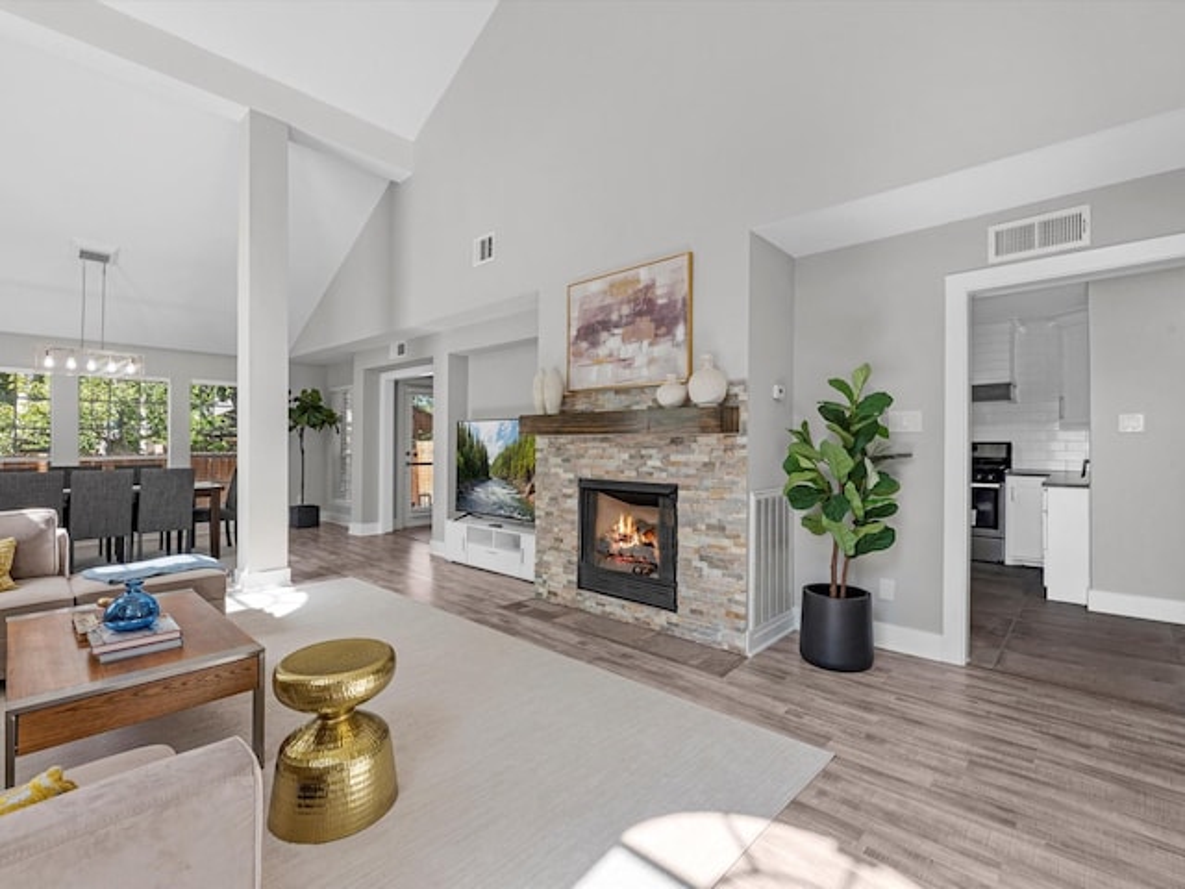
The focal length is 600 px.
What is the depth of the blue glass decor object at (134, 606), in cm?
236.3
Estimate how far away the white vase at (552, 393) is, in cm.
434.0
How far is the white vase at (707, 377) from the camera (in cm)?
344.1
